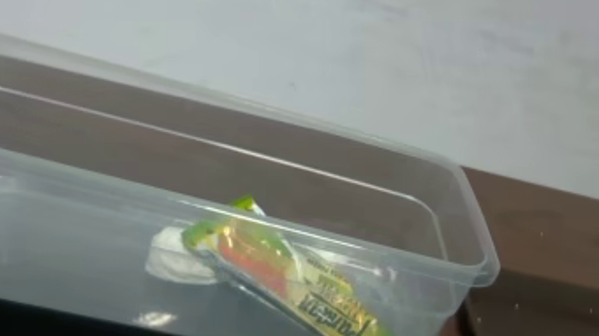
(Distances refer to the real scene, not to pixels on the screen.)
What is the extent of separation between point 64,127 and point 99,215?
13.9 cm

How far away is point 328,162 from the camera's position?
376 mm

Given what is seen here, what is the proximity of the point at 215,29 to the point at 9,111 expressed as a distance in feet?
0.816

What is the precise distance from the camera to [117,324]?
257mm

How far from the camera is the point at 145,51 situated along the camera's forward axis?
1.910 ft

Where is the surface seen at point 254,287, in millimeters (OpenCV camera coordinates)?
(-21, 57, 270)

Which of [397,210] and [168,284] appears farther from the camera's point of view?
[397,210]

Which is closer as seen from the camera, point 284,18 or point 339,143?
point 339,143

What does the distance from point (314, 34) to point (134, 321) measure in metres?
0.366

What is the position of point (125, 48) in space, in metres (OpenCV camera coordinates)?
(-0.170, -0.116, 0.580)

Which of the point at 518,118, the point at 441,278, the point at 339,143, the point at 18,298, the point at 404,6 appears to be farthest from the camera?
the point at 518,118

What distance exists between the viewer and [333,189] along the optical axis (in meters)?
0.383

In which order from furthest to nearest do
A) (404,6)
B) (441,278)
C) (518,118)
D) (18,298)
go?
(518,118), (404,6), (18,298), (441,278)

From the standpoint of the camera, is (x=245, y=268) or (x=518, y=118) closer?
(x=245, y=268)

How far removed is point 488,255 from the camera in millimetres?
272

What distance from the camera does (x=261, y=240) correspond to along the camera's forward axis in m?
0.257

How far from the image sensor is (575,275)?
0.488m

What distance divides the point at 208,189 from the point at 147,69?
25.0 cm

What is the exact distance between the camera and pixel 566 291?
1.456ft

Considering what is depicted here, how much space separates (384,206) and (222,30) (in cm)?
27.9

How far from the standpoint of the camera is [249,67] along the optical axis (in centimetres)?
58.9

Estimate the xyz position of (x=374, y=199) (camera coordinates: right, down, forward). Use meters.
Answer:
(0.050, 0.022, 0.384)
